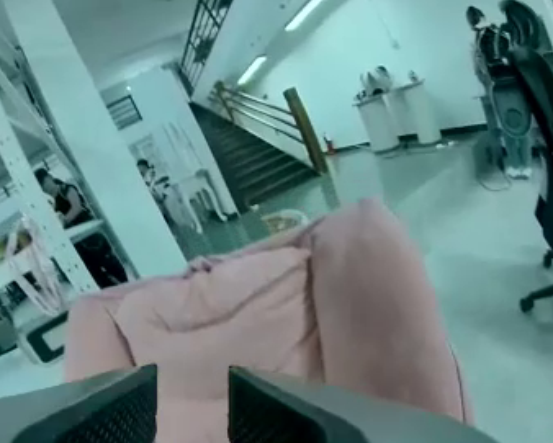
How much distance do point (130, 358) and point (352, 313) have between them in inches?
16.16

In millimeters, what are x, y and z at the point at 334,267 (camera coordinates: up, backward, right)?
(-60, -341, 79)

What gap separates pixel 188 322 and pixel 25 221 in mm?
567

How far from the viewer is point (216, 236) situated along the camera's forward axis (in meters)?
2.830

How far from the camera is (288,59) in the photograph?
13.971ft

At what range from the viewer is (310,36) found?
372.2cm

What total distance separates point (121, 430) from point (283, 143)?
419.7 centimetres

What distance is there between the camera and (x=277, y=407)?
7.3 cm

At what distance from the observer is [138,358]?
0.361 metres

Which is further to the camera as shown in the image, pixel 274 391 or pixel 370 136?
pixel 370 136

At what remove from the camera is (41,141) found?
68.5 cm

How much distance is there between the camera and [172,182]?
122.25 inches

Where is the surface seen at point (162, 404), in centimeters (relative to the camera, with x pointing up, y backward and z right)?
(-34.5, -35.0, -19.0)

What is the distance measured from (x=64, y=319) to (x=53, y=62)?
1.061m

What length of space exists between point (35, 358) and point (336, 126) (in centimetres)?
476.2

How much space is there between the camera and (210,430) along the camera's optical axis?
33.6 cm

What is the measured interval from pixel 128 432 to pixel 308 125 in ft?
12.407

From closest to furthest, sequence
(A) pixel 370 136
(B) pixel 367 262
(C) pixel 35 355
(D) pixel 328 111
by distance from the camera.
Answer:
(B) pixel 367 262 → (C) pixel 35 355 → (A) pixel 370 136 → (D) pixel 328 111

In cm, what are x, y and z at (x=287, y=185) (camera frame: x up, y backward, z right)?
(49.9, -355.3, 15.4)

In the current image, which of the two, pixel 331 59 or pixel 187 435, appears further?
pixel 331 59

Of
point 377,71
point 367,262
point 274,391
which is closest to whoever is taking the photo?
point 274,391

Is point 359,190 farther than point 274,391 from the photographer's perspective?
Yes

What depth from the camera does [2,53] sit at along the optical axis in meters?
0.487
